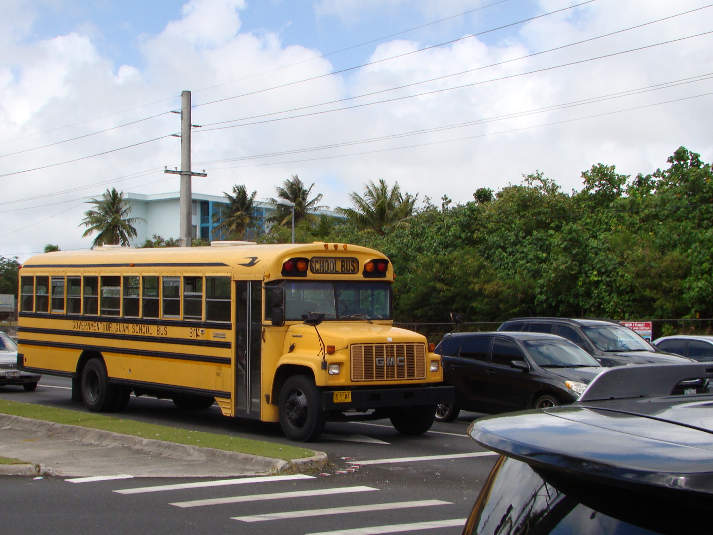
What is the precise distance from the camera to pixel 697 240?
34.1 meters

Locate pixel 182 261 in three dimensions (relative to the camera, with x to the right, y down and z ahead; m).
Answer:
(-3.11, -0.10, 15.89)

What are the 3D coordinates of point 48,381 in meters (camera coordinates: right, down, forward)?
(-9.44, 3.50, 27.21)

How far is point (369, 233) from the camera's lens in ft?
170

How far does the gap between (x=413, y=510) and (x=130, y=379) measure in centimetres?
919

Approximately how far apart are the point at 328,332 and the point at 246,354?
1.53 metres

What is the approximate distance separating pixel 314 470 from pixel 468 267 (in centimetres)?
2835

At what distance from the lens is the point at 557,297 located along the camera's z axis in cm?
3668

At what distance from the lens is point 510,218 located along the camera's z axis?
137 ft

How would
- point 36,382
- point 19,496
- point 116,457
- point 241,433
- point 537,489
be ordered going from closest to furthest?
point 537,489, point 19,496, point 116,457, point 241,433, point 36,382

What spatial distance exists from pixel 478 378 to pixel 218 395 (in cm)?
467

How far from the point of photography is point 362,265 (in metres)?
15.0

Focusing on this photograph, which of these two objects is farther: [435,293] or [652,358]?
[435,293]

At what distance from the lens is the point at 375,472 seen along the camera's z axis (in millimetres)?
11352

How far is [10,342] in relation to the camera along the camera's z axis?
982 inches

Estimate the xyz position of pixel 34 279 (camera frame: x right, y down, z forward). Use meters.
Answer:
(-7.02, 0.26, 19.36)

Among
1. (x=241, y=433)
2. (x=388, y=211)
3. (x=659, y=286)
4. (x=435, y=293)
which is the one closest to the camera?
(x=241, y=433)

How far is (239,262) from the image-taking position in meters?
14.7

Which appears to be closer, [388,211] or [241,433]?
[241,433]

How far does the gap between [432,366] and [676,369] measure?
11223 millimetres

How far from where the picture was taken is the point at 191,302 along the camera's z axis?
15.5 m

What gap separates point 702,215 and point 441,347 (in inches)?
1102
